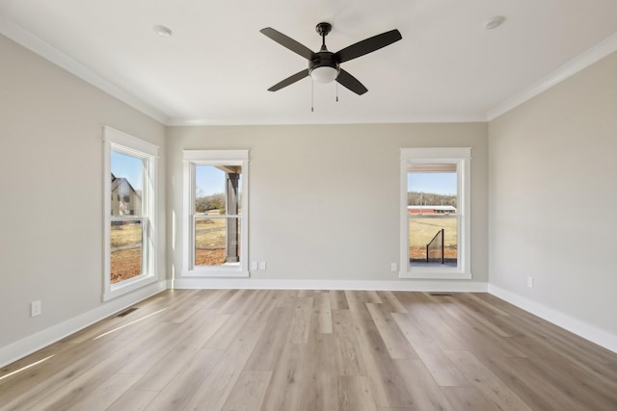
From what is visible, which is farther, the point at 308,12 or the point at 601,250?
the point at 601,250

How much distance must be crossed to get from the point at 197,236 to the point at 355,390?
3530 mm

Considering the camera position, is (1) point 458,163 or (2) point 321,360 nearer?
(2) point 321,360

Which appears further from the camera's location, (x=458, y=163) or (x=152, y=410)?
(x=458, y=163)

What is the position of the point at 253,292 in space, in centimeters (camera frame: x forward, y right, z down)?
(410, -86, 135)

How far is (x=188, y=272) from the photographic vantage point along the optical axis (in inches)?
169

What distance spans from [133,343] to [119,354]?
0.67 feet

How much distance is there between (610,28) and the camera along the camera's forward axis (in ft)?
7.13

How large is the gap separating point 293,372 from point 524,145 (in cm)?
383

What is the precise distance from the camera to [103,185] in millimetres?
3062

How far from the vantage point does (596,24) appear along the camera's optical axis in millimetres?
2123

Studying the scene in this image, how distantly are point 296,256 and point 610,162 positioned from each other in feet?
12.1

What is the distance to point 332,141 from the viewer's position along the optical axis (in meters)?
4.28

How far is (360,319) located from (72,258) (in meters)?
3.13

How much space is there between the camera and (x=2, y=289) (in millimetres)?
2105

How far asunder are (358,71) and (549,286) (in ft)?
10.7

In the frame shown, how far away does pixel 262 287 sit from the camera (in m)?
4.25

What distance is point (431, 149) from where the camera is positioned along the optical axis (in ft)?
13.7

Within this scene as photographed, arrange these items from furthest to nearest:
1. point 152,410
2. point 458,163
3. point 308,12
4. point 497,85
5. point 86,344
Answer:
point 458,163, point 497,85, point 86,344, point 308,12, point 152,410

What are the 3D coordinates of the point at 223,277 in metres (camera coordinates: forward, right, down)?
(4.30, -1.39, 1.18)

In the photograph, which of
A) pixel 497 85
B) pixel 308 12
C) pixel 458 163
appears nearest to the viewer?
pixel 308 12

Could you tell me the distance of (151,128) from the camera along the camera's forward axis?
4004 millimetres

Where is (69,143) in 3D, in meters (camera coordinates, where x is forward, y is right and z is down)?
(2.68, -2.42, -0.63)
